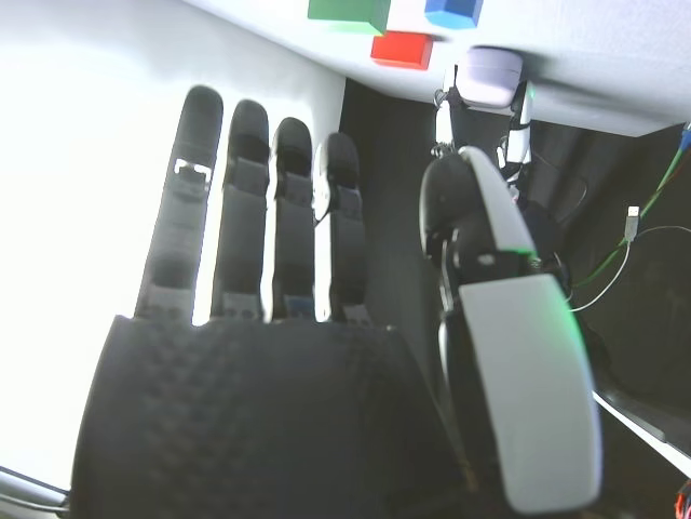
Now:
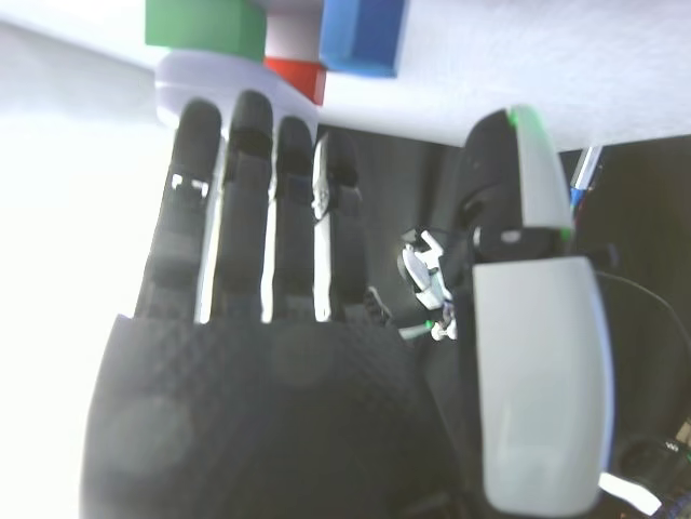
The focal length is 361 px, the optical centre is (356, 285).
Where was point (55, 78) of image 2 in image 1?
[227, 52]
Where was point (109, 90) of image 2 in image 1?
[260, 64]
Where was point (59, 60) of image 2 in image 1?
[232, 38]
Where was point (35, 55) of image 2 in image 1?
[217, 34]
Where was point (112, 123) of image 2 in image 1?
[259, 91]
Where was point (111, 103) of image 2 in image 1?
[260, 75]
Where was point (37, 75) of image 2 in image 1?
[216, 49]
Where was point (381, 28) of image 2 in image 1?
out of view
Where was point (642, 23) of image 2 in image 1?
out of view
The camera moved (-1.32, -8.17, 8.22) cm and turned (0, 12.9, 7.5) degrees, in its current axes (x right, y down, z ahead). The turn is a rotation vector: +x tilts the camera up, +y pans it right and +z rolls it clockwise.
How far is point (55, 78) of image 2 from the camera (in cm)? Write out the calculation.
Same point in image 1: (227, 52)
Lens distortion: too large to triangulate
Depth ≈ 39.3 cm
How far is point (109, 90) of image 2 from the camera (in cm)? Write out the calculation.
Same point in image 1: (260, 64)
Lens distortion: too large to triangulate
Depth ≈ 45.7 cm
